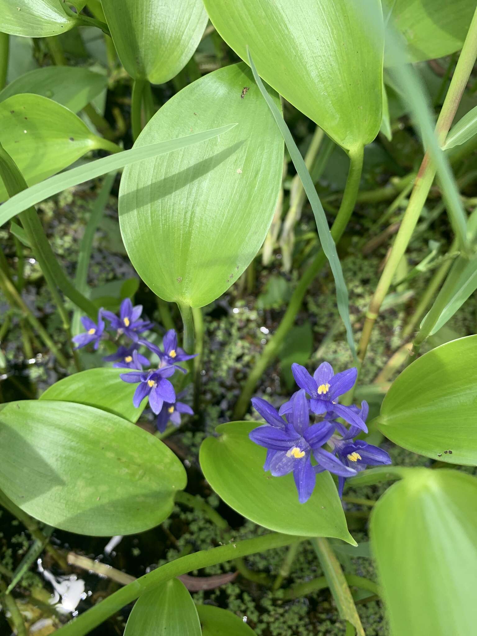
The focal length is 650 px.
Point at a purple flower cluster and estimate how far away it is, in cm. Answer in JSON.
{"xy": [315, 435], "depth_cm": 23.4}
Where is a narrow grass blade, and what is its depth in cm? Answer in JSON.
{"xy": [316, 212], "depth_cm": 24.8}
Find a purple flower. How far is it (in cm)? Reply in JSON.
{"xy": [296, 444], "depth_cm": 23.9}
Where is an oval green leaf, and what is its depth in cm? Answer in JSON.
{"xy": [203, 189], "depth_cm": 26.1}
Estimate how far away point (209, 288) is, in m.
0.264
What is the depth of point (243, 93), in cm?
26.5
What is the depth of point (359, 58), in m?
0.250
